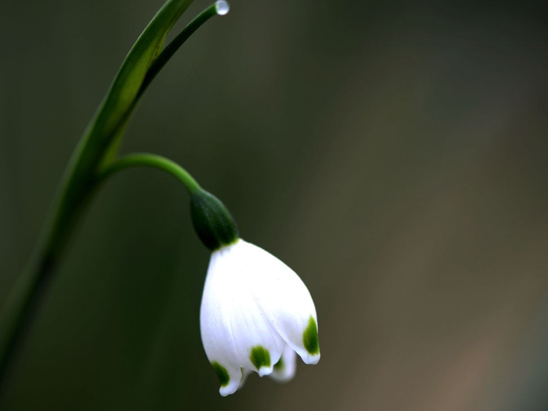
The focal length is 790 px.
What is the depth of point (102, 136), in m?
0.10
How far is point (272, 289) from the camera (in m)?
0.10
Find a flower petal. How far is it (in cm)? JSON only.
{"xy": [282, 301], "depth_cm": 9.6}
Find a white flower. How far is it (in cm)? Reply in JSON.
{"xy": [256, 317], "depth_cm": 9.6}
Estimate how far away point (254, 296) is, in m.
0.10
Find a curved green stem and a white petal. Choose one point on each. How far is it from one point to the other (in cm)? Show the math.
Curved green stem: at (154, 164), depth ≈ 9.8 cm
White petal: at (236, 316), depth ≈ 9.6 cm
Gap across the image ≈ 2.1 cm
Depth gap = 9.8 - 9.6 = 0.2 cm
Distance = sqrt(gap across the image^2 + depth gap^2) = sqrt(2.1^2 + 0.2^2) = 2.1 cm
